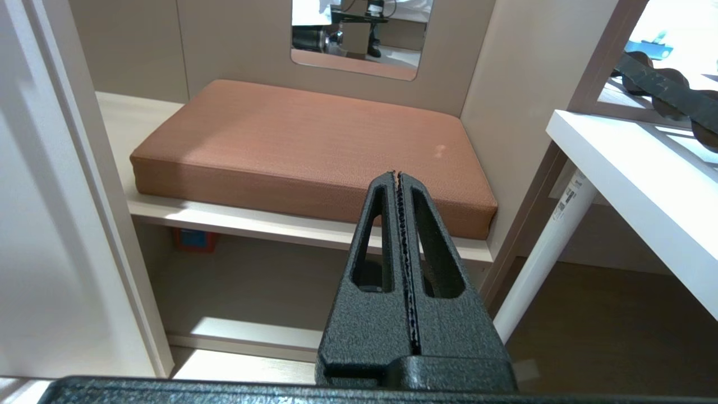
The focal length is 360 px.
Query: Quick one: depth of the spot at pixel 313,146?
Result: 74.5 cm
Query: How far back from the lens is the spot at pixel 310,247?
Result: 110.6 cm
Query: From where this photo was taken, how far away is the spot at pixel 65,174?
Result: 49.4 cm
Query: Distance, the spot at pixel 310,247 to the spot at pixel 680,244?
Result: 91.7 cm
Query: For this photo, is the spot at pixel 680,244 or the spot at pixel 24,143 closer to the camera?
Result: the spot at pixel 680,244
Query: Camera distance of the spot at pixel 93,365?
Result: 75.7 cm
